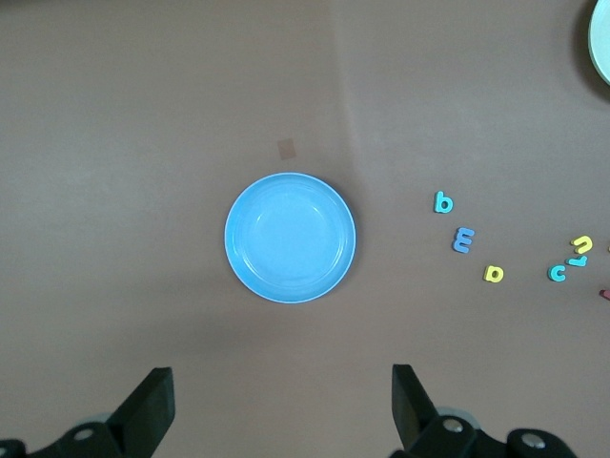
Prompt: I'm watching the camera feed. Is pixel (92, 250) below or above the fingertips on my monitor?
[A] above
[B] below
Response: [A]

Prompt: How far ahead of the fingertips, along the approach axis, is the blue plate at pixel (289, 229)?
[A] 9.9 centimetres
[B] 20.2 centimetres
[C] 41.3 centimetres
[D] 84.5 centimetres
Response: [C]

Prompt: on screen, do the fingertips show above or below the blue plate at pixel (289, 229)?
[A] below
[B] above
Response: [A]

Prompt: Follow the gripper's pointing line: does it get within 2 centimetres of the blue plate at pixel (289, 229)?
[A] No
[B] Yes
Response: [A]

